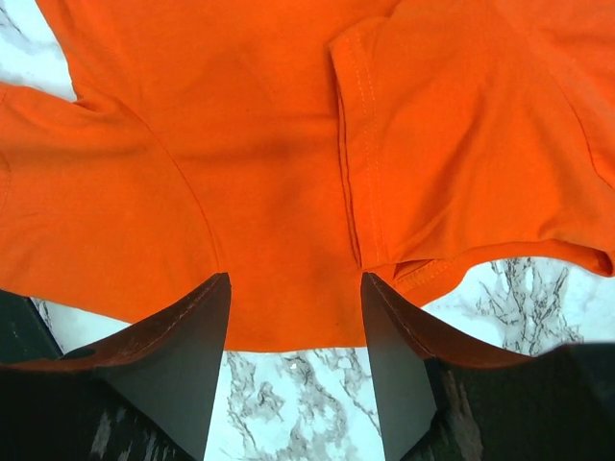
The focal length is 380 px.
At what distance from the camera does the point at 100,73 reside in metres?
0.224

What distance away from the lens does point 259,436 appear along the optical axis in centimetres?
29.1

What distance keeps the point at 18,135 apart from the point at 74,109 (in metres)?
0.037

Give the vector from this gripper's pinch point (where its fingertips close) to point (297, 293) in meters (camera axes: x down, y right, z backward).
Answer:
(0.022, -0.003, -0.112)

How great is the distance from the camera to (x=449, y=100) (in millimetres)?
230

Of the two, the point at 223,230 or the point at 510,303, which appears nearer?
the point at 223,230

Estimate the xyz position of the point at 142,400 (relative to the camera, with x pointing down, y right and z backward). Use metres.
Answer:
(0.032, -0.032, -0.072)

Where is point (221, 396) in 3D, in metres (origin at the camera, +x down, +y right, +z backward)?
(0.123, -0.067, -0.282)

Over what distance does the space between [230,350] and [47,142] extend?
175mm

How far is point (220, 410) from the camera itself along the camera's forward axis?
285 mm

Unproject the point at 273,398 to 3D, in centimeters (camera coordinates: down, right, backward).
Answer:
(12.5, -2.8, -28.4)

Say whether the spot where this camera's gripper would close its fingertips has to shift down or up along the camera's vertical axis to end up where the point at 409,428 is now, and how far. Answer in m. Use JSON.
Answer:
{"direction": "down", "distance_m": 0.022}

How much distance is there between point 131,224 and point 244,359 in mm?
124

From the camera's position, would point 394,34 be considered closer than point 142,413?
No

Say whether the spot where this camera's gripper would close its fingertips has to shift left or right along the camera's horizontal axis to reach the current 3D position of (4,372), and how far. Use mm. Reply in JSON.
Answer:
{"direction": "left", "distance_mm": 29}

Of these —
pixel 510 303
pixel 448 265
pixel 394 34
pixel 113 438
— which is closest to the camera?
pixel 113 438

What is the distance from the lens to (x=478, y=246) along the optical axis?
0.251 metres

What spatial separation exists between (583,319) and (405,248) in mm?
155

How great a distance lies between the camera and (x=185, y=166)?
0.239m

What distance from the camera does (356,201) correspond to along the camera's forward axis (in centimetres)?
24.6

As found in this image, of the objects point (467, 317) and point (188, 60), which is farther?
point (467, 317)

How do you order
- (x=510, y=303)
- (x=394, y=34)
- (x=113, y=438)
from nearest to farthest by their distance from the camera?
1. (x=113, y=438)
2. (x=394, y=34)
3. (x=510, y=303)

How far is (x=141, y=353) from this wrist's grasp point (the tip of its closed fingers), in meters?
0.079

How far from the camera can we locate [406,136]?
235 mm

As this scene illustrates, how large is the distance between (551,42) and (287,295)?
23.0cm

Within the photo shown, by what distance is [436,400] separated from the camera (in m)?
0.063

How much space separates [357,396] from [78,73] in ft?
0.948
